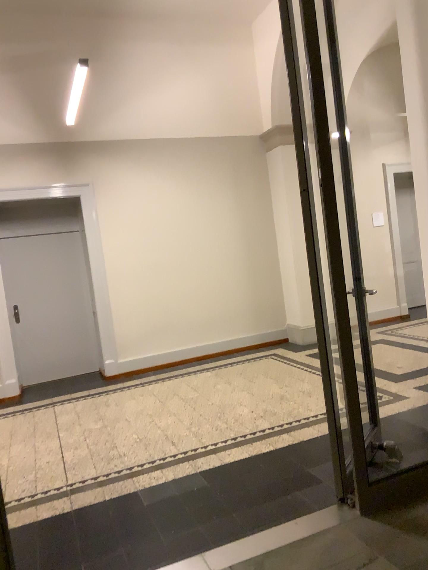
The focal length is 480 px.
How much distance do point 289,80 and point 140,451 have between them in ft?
9.12

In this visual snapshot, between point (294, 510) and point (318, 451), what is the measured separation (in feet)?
2.42

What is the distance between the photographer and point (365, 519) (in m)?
2.38

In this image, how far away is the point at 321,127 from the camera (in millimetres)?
2391

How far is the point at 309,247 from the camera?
2.48 metres

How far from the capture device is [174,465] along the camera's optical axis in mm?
3305

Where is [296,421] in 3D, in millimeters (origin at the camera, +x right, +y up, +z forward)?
(671, -1144, 3820)

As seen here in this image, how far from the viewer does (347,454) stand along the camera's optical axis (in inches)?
97.2

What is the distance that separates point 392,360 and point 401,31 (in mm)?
3166

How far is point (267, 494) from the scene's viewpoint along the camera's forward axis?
8.99 feet

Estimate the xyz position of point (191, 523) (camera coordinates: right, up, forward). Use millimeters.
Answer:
(-114, -1306, 2535)

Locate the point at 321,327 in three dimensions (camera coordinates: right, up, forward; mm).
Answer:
(577, -260, 2537)

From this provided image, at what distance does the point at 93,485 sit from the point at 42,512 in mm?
372

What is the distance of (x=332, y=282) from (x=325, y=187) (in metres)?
0.49

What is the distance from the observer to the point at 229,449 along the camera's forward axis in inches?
136

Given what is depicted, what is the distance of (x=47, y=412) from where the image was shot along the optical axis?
4922mm

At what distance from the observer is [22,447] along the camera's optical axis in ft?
13.0

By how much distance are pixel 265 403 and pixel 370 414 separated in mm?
1940
